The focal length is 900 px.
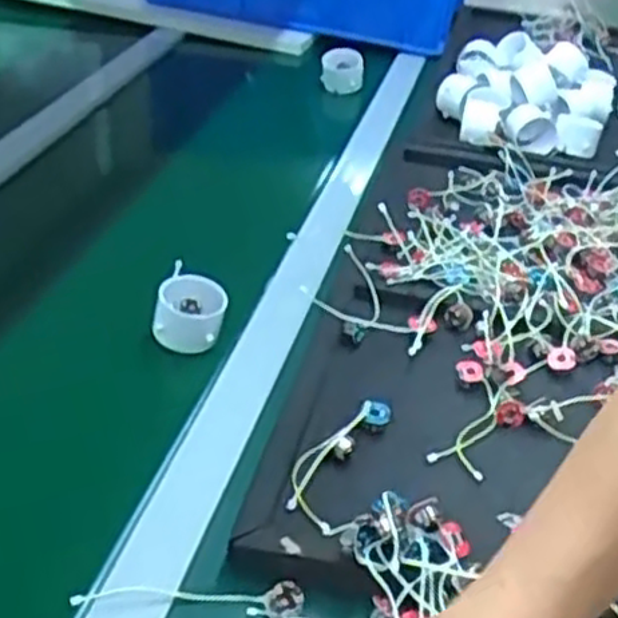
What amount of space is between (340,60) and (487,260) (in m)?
0.498

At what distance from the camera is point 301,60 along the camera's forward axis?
126.4 cm

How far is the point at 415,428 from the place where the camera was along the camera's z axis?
1.991 feet

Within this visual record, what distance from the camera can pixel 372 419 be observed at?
1.975 feet

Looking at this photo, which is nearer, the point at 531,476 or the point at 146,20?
the point at 531,476

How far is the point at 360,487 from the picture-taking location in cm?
56.4

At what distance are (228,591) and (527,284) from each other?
13.80 inches

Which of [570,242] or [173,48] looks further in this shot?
[173,48]

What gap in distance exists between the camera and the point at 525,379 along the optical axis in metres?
0.648

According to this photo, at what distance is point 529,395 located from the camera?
63.7 cm

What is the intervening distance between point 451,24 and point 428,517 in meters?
0.968

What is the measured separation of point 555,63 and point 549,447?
0.640m

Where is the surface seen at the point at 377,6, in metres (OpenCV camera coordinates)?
(0.098, -0.435, 1.256)

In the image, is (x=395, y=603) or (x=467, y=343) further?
(x=467, y=343)

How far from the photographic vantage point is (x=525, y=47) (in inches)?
42.77

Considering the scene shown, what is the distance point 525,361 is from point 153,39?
0.839 m

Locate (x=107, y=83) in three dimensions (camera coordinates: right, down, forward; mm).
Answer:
(-260, -292, 1163)

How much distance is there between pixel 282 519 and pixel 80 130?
2.283 ft

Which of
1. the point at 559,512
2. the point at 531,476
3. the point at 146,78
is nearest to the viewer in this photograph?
the point at 559,512

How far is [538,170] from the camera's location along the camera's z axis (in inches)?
35.13

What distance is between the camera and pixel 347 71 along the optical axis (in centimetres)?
115.1

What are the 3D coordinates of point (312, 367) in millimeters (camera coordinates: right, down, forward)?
(3, 42, 660)

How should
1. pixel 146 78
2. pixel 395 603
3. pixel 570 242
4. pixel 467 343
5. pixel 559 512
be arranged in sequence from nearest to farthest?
1. pixel 559 512
2. pixel 395 603
3. pixel 467 343
4. pixel 570 242
5. pixel 146 78
